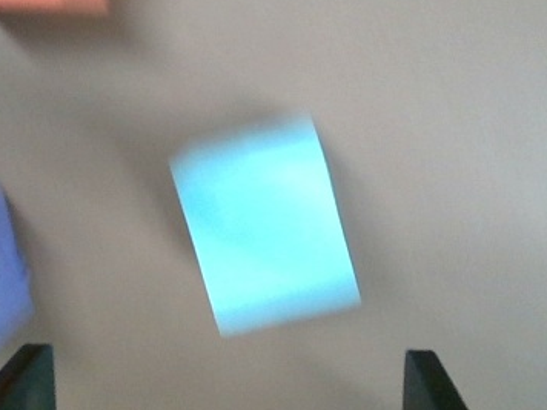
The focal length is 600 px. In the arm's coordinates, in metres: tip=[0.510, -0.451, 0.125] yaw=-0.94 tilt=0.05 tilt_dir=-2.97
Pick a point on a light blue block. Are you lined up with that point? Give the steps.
Light blue block: at (263, 228)
Where the gripper would land: (246, 286)
Offset right in the image ≈ 0.007 m
Offset up in the image ≈ 0.025 m
Image right, in the arm's axes = (cos(yaw), sin(yaw)) = (cos(-0.94), sin(-0.94)) = (0.590, -0.808)
Image up, in the arm's axes = (-sin(yaw), cos(yaw)) = (0.808, 0.590)
Move = offset right · image right + offset up · image up = 0.007 · (0.590, -0.808) + 0.025 · (0.808, 0.590) = (0.024, 0.009) m
Goal = tip + move = (0.510, -0.451) + (0.024, 0.009) = (0.534, -0.442) m
Distance to move = √(0.024² + 0.009²) = 0.026 m
Lined up (within 0.02 m)? 0.026 ≥ 0.02, so no
